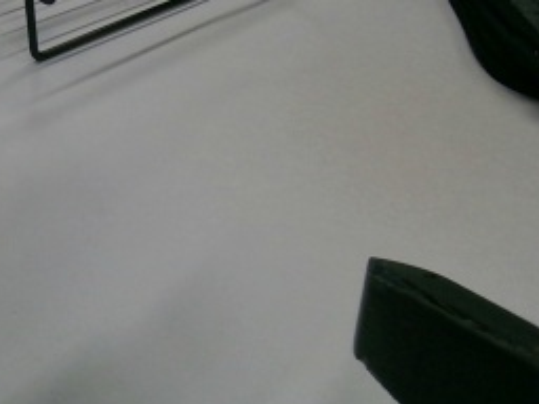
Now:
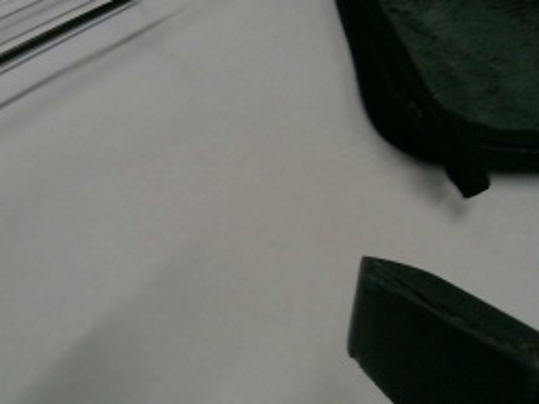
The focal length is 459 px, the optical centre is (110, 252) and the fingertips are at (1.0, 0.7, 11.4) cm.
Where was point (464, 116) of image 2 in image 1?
out of view
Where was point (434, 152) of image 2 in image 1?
out of view
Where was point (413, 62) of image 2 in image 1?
[526, 18]
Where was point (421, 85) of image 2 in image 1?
[536, 34]
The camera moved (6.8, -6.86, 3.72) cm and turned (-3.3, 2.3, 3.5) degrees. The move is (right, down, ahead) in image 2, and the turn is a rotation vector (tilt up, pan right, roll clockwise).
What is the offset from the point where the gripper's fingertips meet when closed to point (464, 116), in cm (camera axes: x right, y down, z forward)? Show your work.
Match in image 1: out of view, so can't triangulate
Depth by eye ≈ 20.2 cm
Right of the camera ≈ 15.8 cm
Down from the camera ≈ -6.1 cm
Offset = (right, down, depth) - fingertips = (15.8, -6.1, 20.2) - (1.0, 0.7, 11.4) = (14.8, -6.8, 8.8) cm
Is that point where the fingertips would close? no
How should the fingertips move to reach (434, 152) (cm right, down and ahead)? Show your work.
Match in image 1: out of view, so can't triangulate
Depth by eye ≈ 20.2 cm
Right of the camera ≈ 14.5 cm
Down from the camera ≈ -4.5 cm
Offset = (right, down, depth) - fingertips = (14.5, -4.5, 20.2) - (1.0, 0.7, 11.4) = (13.5, -5.2, 8.8) cm
Is that point where the fingertips would close? no
